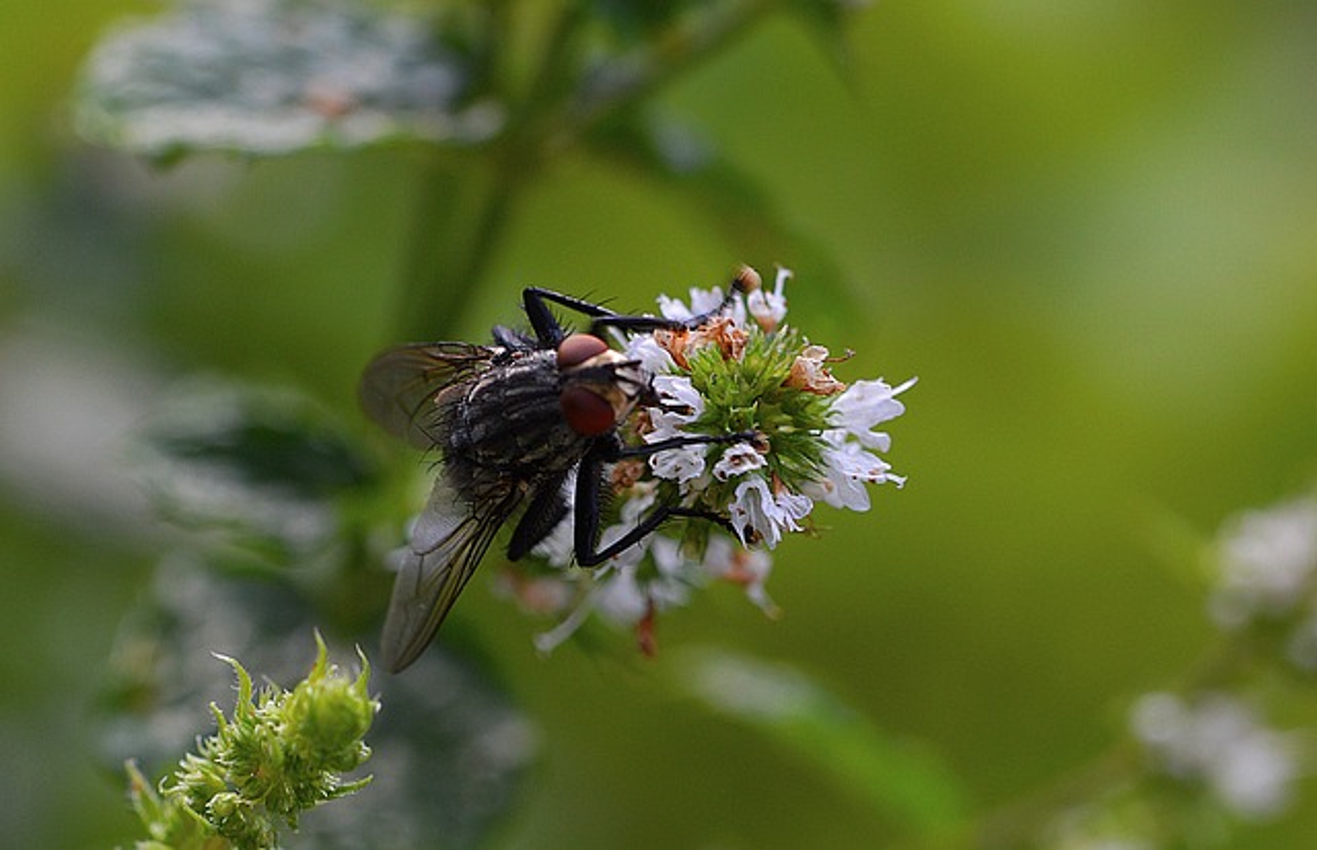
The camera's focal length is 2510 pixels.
Q1. How far apart, point to point, are the point at (675, 58) and the flower cluster seen at (731, 474)? Measure in centimetres. Number only.
A1. 2.5

Q2. Compared with the fly, is the point at (1305, 550) farther from the camera?
A2. yes

Q3. I'd like to know the distance between the fly seen at (513, 447) and the point at (1305, 550). Measure in centimetres. Number only.
A3. 3.5

